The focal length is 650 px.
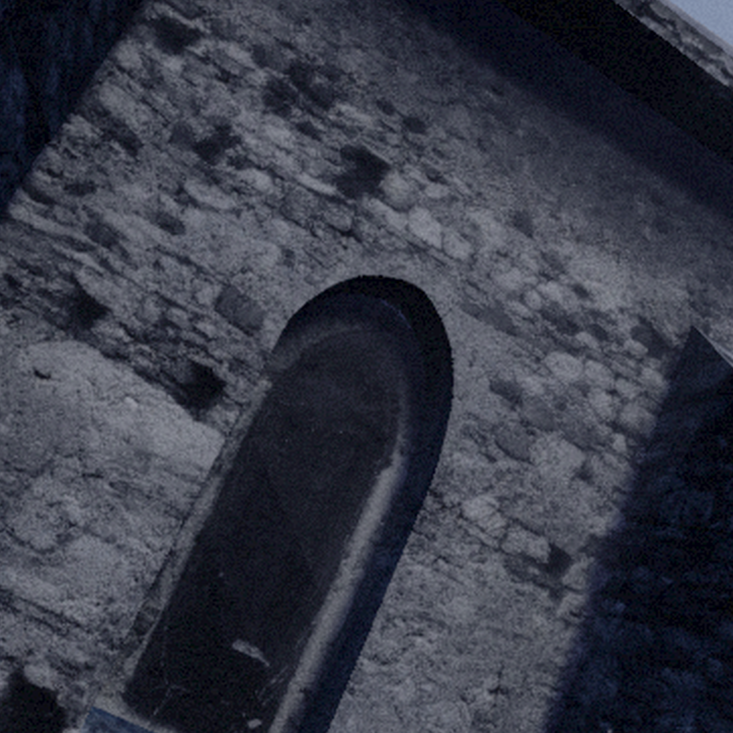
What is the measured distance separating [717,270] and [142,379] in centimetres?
355

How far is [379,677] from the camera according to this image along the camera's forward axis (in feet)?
10.4

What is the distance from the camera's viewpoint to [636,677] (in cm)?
317

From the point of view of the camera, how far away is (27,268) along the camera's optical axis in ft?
9.64

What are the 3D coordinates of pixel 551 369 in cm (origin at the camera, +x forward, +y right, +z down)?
(379, 103, 3)

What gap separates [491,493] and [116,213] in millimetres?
2408

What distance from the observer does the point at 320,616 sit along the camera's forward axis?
350 cm

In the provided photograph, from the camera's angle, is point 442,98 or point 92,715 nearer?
point 92,715

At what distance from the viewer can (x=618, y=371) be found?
3934 millimetres

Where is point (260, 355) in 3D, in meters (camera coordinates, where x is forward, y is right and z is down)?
(3.24, -0.54, -0.05)

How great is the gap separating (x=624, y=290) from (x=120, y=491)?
308cm

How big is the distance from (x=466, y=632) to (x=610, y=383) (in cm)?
165

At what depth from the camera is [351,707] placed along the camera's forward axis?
122 inches

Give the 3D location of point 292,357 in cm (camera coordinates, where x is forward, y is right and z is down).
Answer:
(368, -43, -4)

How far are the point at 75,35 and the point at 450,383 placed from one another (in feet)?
8.00

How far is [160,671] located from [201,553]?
0.62 meters

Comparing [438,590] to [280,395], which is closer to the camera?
[438,590]

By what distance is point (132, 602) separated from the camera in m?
2.84

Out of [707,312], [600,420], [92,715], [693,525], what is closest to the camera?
[92,715]

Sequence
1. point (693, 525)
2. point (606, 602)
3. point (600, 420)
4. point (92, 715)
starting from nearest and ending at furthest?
point (92, 715) < point (693, 525) < point (606, 602) < point (600, 420)

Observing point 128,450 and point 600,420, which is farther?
point 600,420

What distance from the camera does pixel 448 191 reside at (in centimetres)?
376

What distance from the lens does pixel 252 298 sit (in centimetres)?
328
